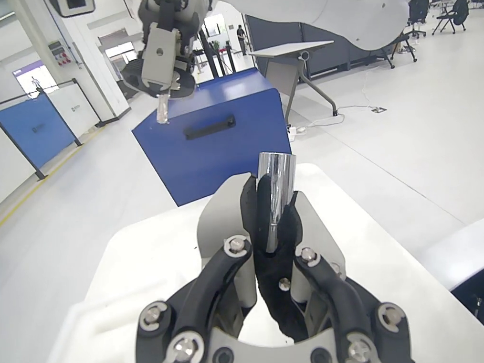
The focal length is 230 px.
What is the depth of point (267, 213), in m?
0.12
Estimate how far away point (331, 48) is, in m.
3.86
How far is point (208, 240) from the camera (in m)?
0.09
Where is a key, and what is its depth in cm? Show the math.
Pixel: (163, 110)
Edges: (161, 124), (163, 94)
Apparent size = √((163 - 161)² + (124 - 94)²) = 30 px
Real size ≈ 2.4 cm
Depth = focal length × real size / apparent size = 230 × 2.4 / 30 = 18.4 cm
